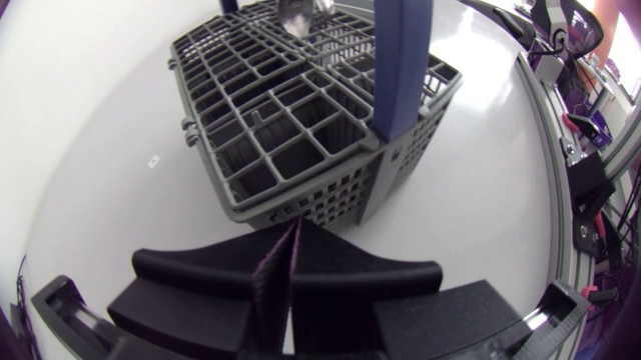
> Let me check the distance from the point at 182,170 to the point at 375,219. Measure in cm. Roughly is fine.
22
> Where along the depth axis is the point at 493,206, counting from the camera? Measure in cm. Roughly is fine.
18
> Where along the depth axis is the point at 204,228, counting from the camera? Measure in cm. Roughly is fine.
20
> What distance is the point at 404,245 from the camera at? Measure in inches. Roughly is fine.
7
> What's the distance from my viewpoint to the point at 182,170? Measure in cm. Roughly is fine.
24
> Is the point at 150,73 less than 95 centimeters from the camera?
yes
